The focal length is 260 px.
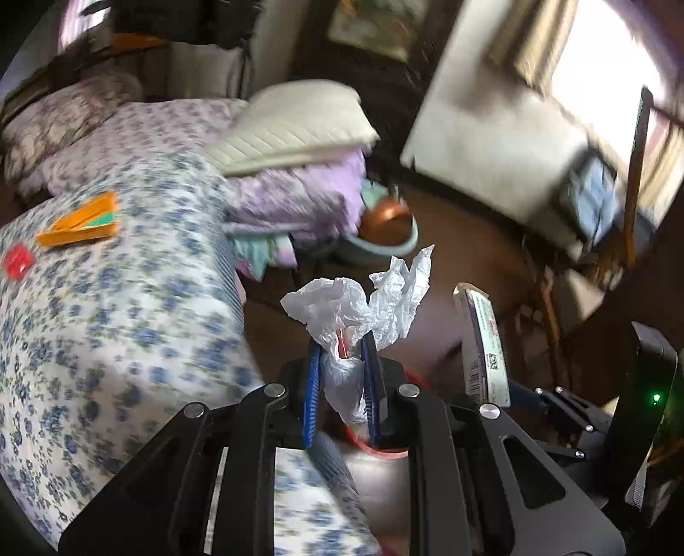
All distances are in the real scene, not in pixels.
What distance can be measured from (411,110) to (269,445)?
117.9 cm

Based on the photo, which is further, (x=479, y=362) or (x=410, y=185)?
(x=410, y=185)

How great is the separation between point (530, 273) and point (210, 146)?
65.51 inches

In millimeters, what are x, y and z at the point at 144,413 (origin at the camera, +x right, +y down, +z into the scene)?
(-132, 93, 120)

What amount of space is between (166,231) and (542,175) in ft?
5.855

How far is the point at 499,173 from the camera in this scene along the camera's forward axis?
127.4 centimetres

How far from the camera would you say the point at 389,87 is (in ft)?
2.868

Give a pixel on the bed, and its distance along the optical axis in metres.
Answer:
[128, 300], 0.163 metres

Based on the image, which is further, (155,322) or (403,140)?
(403,140)

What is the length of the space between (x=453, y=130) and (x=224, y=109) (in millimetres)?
1119

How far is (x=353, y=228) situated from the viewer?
0.482 metres

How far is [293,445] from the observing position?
0.217 ft

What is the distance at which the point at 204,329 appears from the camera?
0.172 m

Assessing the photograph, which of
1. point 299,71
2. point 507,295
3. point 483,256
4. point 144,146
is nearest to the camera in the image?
point 144,146

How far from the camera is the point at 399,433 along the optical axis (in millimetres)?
67

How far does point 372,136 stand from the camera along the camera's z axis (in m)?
0.436

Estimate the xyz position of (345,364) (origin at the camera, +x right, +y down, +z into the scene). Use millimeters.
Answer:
(1, 40, 111)

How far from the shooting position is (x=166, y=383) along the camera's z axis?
0.456ft
